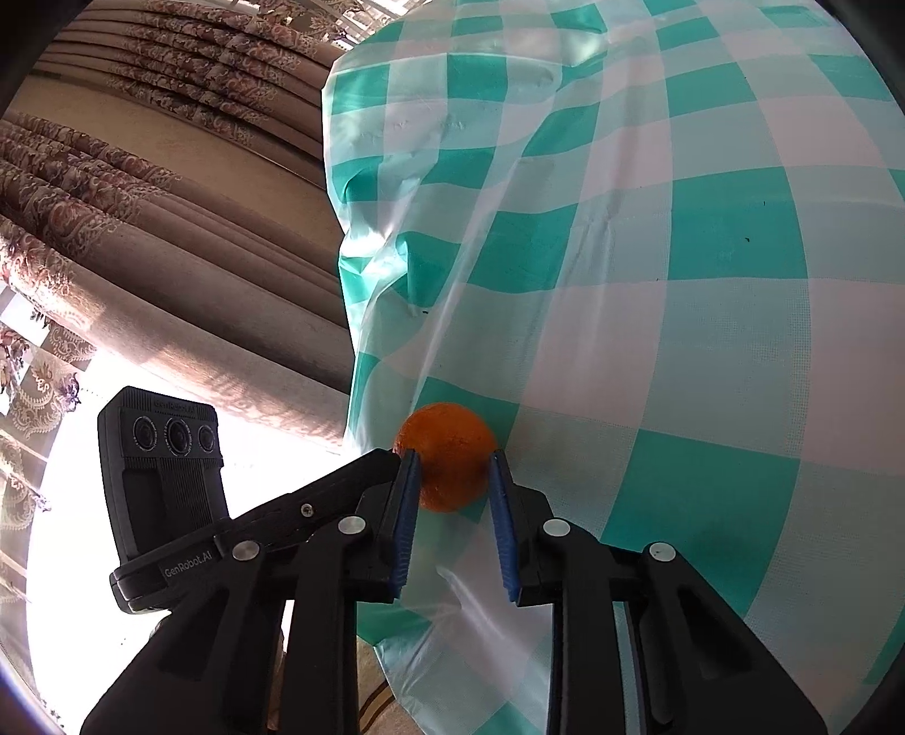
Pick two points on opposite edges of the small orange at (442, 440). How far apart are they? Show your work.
Actual span ≈ 4.4 cm
Edge pixels: (425, 406), (472, 501)
Apparent span = sqrt((472 - 425)^2 + (501 - 406)^2) = 106 px
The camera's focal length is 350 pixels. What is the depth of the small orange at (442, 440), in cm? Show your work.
Depth = focal length * actual span / apparent span = 350 * 4.4 / 106 = 14.5 cm
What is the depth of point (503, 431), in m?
0.15
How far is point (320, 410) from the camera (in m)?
0.45
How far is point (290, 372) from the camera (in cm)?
42.9
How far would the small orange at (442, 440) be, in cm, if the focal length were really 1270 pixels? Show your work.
Depth = focal length * actual span / apparent span = 1270 * 4.4 / 106 = 52.7 cm
